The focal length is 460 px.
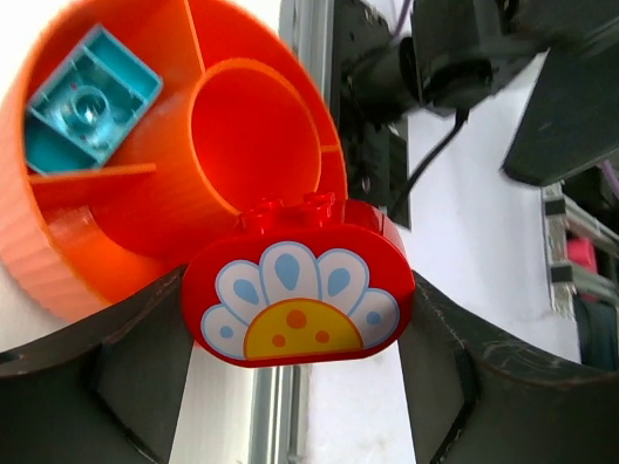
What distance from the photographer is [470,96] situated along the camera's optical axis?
12.55 inches

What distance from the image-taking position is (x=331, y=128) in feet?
0.772

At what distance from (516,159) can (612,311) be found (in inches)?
46.08

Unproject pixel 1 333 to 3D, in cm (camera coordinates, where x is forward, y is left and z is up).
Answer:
(20.4, 13.7, -4.5)

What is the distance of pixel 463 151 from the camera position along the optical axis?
1.814ft

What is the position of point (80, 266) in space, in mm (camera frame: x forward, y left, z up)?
(204, 102, -15)

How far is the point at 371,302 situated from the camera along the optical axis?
0.121 m

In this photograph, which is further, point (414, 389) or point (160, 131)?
point (160, 131)

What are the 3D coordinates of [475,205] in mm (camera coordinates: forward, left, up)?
(555, -201, 32)

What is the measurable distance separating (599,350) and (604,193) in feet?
6.671

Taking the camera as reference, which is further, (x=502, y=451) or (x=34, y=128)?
(x=34, y=128)

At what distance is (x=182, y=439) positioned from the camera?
0.838 feet

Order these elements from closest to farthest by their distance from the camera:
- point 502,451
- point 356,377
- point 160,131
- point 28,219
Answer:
point 502,451 → point 28,219 → point 160,131 → point 356,377

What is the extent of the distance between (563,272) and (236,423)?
0.605m

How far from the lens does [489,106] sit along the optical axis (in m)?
0.633

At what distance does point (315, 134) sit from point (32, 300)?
0.153 m

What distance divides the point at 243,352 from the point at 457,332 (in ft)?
0.208

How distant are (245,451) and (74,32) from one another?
24.3 cm

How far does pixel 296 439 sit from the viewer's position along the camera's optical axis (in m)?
0.310

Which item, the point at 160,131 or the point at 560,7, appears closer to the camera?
the point at 560,7

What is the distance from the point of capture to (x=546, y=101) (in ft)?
0.446

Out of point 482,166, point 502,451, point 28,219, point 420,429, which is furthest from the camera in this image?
point 482,166

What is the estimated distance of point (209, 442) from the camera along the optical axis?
267mm
